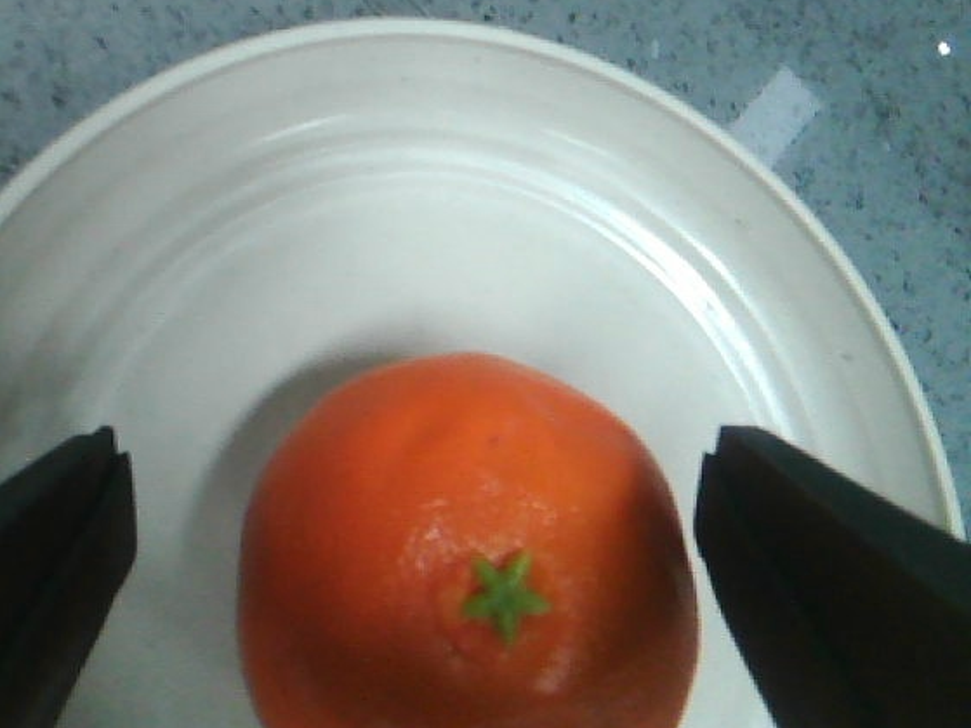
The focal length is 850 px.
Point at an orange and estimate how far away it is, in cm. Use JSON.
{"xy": [469, 562], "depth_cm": 10.8}
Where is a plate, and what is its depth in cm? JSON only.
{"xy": [381, 204], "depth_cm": 17.5}
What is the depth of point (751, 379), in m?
0.19
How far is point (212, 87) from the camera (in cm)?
14.8
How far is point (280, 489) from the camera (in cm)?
12.2
